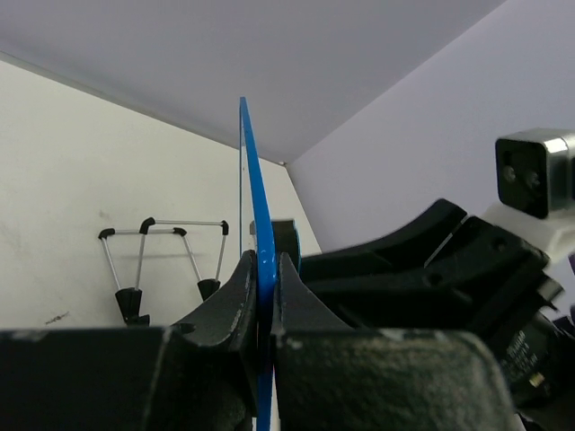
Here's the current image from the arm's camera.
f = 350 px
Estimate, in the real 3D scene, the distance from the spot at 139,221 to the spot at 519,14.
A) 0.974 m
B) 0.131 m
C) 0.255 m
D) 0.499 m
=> A) 0.974 m
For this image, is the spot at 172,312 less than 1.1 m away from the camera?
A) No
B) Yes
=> B) Yes
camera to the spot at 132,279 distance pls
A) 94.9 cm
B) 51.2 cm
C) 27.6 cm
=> B) 51.2 cm
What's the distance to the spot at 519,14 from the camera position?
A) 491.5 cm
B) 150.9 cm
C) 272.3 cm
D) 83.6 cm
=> D) 83.6 cm
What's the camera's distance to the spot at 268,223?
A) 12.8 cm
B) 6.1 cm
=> A) 12.8 cm
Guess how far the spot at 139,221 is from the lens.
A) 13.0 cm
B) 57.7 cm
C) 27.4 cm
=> B) 57.7 cm
